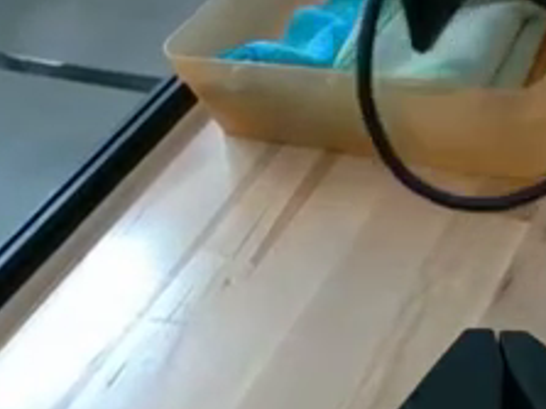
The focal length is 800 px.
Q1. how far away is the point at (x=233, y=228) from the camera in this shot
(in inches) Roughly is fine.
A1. 19 in

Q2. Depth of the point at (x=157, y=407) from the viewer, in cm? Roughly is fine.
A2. 40 cm

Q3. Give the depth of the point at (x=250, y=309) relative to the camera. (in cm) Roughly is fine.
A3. 43 cm

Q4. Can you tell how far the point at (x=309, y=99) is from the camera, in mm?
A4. 461 mm

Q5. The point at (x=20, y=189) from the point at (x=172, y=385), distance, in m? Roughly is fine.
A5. 1.96 m

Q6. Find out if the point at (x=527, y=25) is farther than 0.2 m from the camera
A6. yes

